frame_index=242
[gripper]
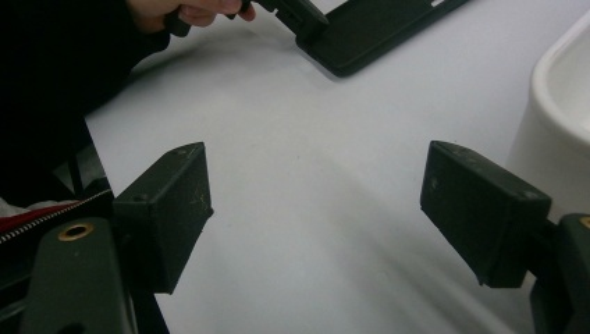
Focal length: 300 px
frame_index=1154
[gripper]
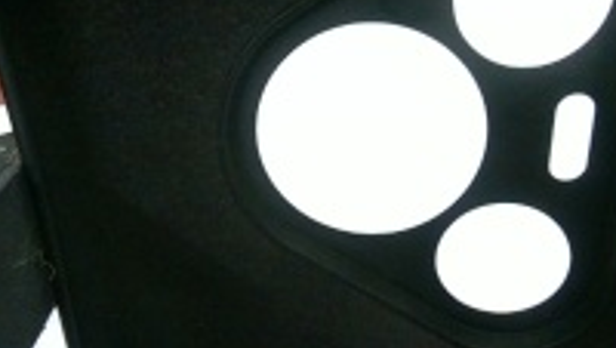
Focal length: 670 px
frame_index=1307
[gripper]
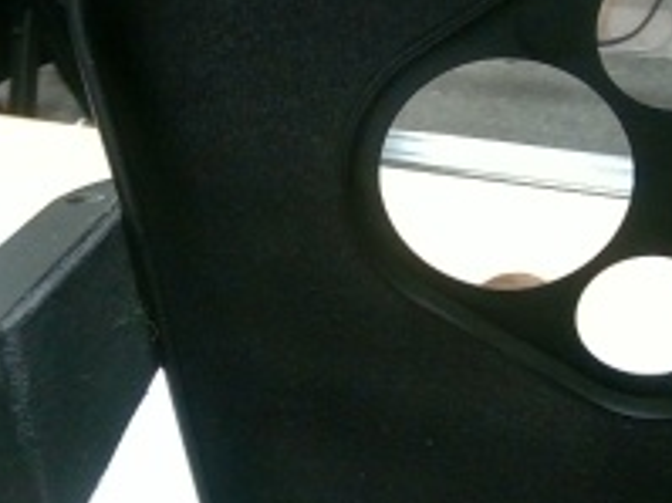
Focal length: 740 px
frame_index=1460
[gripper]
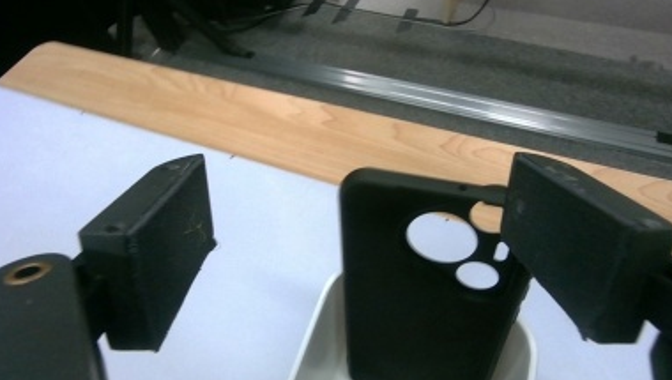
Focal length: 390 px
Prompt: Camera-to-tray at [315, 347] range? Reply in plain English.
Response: About 18.9 centimeters.

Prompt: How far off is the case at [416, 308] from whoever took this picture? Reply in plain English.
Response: Maybe 18.5 centimeters.

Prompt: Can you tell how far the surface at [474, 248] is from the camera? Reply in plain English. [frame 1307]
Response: Roughly 38.8 centimeters from the viewpoint.

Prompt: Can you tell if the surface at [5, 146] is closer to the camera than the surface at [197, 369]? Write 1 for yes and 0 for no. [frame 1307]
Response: 0

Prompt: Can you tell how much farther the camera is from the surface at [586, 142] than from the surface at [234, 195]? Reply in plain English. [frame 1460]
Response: by 77.8 centimeters

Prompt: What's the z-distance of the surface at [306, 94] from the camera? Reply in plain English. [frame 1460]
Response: Somewhere near 131.6 centimeters.

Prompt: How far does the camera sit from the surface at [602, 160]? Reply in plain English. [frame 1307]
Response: I'd say 124.7 centimeters.

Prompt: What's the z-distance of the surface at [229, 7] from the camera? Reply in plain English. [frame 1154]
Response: Estimated at 7.6 centimeters.

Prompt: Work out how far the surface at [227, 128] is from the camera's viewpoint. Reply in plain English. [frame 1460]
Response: Around 40.9 centimeters.

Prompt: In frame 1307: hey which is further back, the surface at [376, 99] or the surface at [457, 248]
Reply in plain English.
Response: That's the surface at [457, 248].

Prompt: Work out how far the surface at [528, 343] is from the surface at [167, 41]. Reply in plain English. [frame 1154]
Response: My estimate is 6.0 centimeters.

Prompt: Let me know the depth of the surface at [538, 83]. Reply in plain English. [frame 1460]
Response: 125.1 centimeters, roughly.

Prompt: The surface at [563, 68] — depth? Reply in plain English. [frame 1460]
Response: About 127.5 centimeters from the camera.

